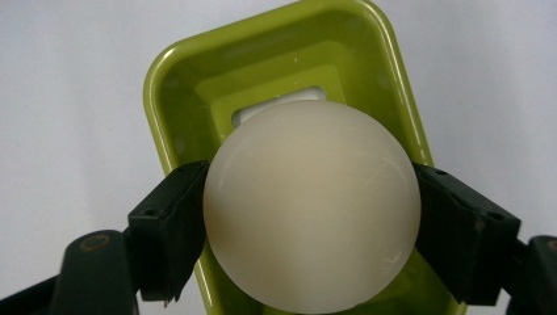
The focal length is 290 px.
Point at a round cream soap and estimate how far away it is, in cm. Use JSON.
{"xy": [311, 197], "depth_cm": 7.4}
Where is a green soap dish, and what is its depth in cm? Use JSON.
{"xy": [315, 45], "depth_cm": 11.6}
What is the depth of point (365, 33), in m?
0.10
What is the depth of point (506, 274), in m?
0.07
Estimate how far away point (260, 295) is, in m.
0.08
